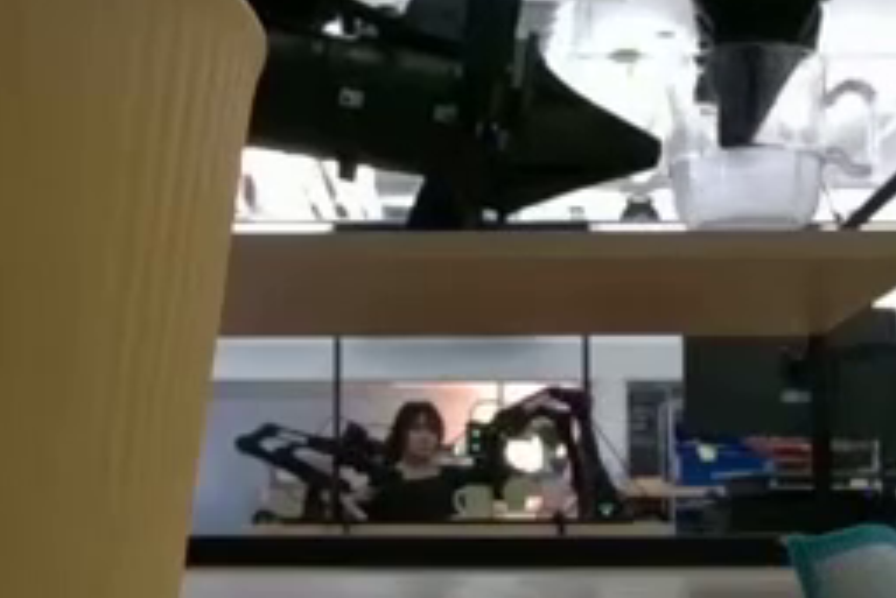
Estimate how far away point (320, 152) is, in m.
0.521
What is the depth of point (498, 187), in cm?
53.5
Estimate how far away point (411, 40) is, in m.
0.523
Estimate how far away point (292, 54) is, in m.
0.500
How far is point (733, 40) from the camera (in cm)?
53.0
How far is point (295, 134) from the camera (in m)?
0.511
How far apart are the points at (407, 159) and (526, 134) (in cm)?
5.7
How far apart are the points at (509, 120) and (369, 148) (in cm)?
6.4
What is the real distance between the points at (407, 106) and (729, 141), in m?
0.155
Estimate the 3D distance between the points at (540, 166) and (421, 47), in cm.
7.6
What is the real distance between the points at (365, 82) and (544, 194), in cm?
9.7
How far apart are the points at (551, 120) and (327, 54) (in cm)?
10.4
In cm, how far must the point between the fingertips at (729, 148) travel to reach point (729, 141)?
1.0
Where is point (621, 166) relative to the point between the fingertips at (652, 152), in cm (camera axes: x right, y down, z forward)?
-1.5, 0.8, -0.6
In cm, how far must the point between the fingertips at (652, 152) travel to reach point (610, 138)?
2.6
